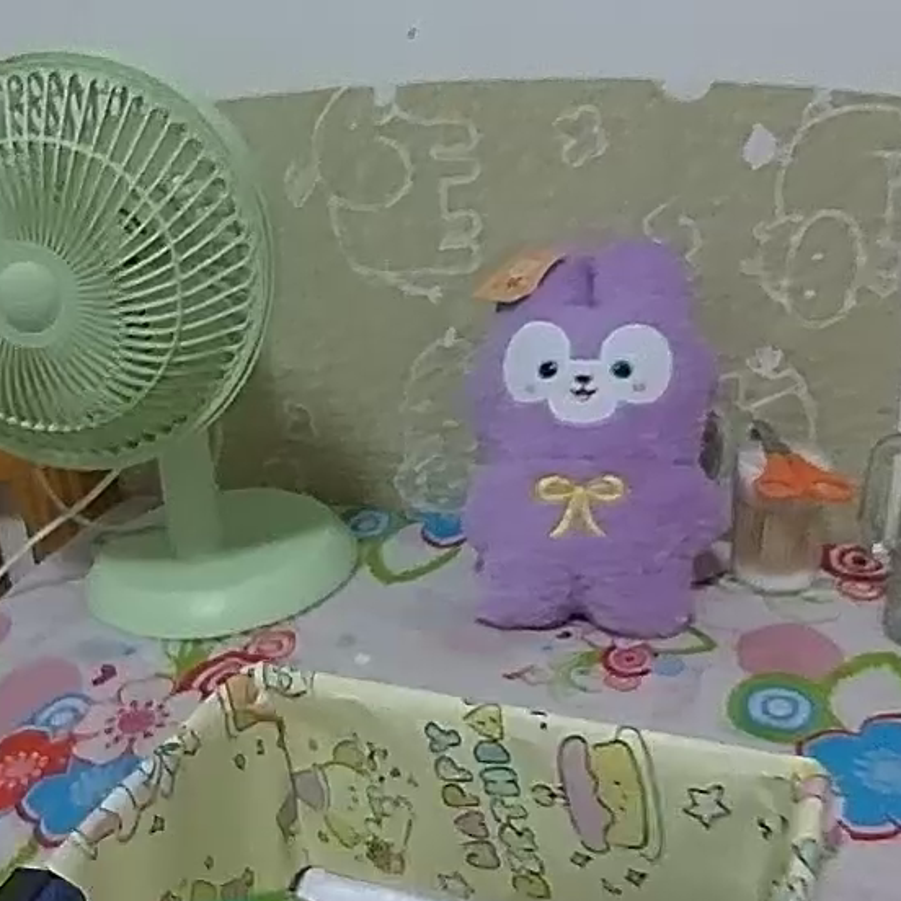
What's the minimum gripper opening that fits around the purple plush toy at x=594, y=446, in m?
about 0.124 meters

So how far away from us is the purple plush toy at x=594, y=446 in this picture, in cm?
about 50.9 centimeters

